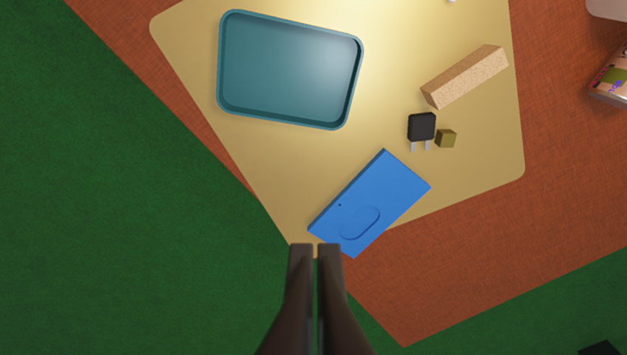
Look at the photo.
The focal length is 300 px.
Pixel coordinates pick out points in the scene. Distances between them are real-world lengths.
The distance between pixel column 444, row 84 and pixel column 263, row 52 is 24 cm.
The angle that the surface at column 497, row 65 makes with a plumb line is 90°.
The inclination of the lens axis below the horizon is 61°.
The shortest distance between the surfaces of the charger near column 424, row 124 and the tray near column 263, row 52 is 9 cm.
